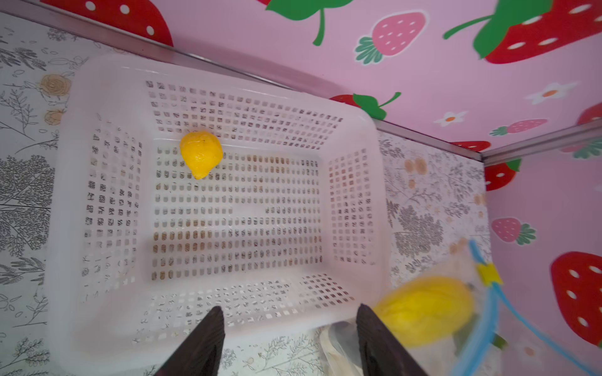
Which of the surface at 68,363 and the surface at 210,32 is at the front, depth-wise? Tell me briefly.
Looks like the surface at 68,363.

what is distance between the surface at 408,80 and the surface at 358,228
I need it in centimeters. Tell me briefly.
The distance is about 27.1 centimetres.

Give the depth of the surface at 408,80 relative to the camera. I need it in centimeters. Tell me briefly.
Approximately 37.7 centimetres.

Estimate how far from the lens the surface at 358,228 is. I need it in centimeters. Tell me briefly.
32.4 centimetres or so.

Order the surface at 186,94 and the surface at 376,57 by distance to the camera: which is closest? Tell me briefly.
Closer: the surface at 186,94

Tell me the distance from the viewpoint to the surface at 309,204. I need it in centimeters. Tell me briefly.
Estimated at 37.0 centimetres.

